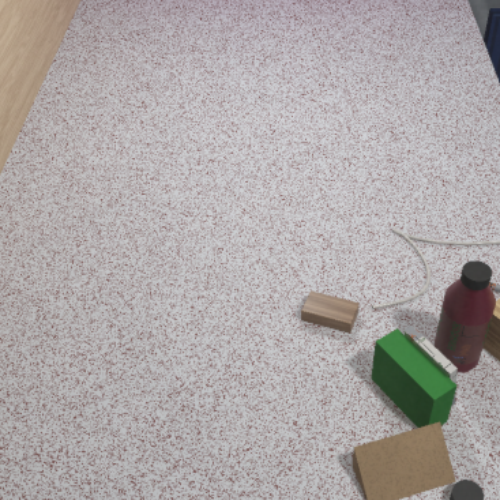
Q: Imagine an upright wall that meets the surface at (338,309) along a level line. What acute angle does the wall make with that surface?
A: roughly 90°
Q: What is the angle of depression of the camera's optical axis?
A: roughly 43°
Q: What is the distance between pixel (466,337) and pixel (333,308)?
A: roughly 167 mm
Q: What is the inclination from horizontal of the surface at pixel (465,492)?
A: roughly 0°
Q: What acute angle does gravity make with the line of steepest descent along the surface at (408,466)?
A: roughly 53°
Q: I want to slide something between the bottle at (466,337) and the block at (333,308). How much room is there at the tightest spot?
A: roughly 98 mm
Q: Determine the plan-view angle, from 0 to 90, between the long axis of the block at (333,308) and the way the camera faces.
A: roughly 65°
